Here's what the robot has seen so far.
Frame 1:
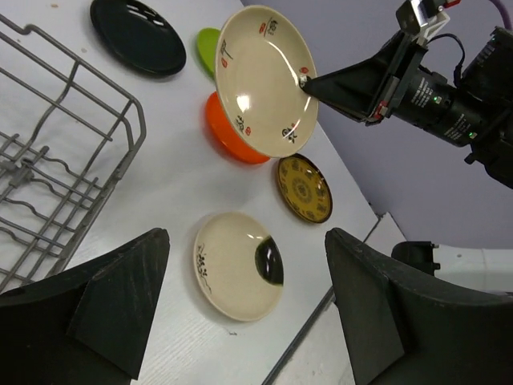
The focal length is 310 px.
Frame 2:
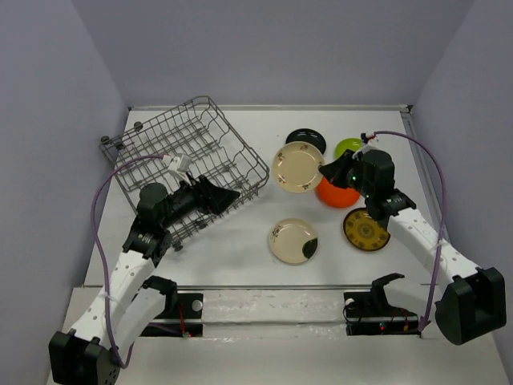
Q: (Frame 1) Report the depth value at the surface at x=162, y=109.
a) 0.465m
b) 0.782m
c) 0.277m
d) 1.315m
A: a)
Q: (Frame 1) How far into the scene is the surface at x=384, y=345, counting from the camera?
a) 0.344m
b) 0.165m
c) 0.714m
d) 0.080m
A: d)
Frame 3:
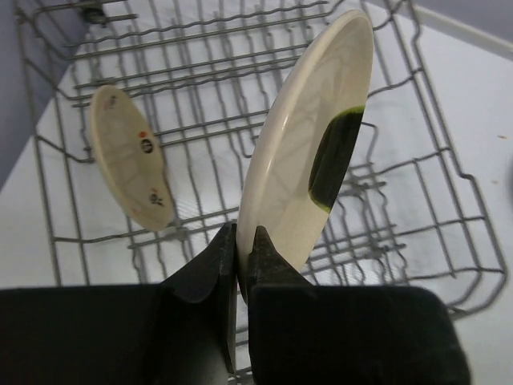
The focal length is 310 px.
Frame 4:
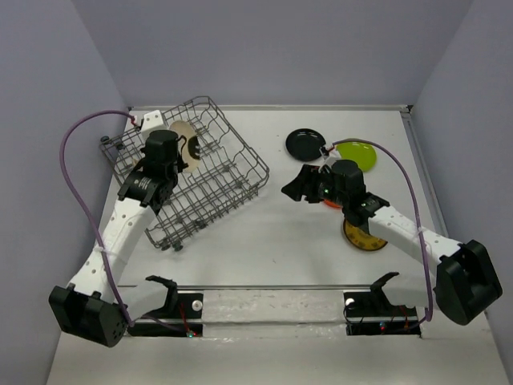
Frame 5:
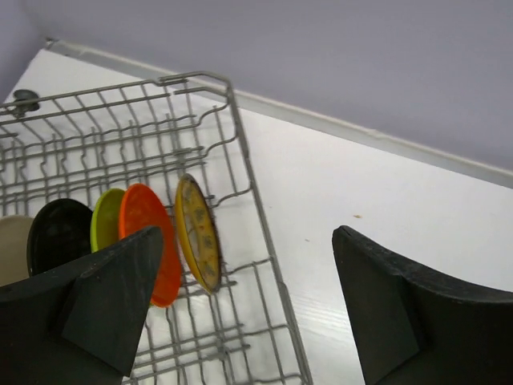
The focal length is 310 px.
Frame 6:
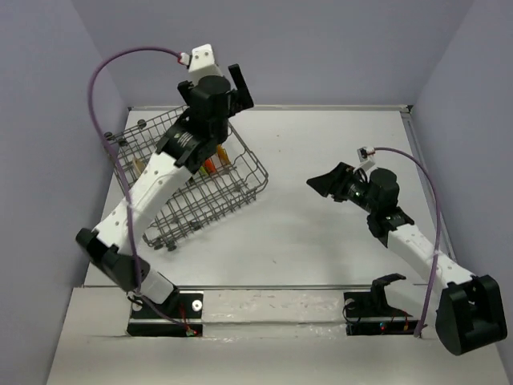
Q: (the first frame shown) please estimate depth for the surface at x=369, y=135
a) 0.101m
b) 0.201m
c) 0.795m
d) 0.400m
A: c)
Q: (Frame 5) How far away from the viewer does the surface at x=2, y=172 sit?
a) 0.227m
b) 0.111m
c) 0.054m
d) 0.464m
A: d)
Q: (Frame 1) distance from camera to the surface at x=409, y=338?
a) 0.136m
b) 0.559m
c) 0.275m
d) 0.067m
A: d)
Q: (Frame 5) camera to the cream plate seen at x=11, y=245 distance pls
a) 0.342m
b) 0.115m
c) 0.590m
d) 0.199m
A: a)
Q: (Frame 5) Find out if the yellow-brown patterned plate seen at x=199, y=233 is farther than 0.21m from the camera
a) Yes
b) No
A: a)
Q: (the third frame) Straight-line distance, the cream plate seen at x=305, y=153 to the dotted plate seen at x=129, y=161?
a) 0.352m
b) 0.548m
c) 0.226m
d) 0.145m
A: c)
